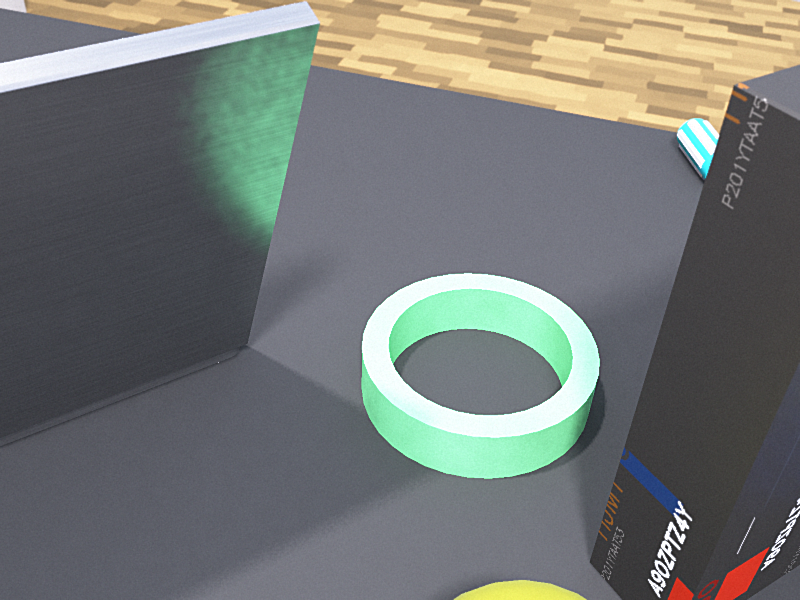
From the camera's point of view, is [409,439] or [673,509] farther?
[409,439]

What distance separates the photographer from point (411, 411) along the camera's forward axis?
334mm

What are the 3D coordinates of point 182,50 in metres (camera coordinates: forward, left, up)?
(0.210, 0.052, 0.060)

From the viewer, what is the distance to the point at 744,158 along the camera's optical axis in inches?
7.80

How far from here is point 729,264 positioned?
212 millimetres

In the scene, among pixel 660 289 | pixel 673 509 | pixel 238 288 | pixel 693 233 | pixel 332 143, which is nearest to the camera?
pixel 693 233

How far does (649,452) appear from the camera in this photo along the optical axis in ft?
0.862

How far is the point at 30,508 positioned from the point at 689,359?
0.239 m

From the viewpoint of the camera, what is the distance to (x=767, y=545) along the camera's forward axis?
278 mm

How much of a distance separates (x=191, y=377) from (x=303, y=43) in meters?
0.190

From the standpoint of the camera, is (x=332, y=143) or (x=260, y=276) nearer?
(x=260, y=276)

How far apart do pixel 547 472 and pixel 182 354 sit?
0.506ft

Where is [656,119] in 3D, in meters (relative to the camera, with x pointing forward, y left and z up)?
(2.182, -0.637, 0.448)

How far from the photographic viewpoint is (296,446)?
1.149ft

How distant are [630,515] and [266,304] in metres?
0.203

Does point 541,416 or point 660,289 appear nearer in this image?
point 541,416

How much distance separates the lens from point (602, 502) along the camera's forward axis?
334 millimetres

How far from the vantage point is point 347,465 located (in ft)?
1.127

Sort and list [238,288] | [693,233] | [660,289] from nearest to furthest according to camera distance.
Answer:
[693,233] < [238,288] < [660,289]

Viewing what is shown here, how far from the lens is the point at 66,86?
0.200m

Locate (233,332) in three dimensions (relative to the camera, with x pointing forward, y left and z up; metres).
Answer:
(0.366, 0.069, -0.014)

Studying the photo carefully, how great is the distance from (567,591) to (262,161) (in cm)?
15.3

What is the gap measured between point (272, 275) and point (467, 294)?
0.101 metres
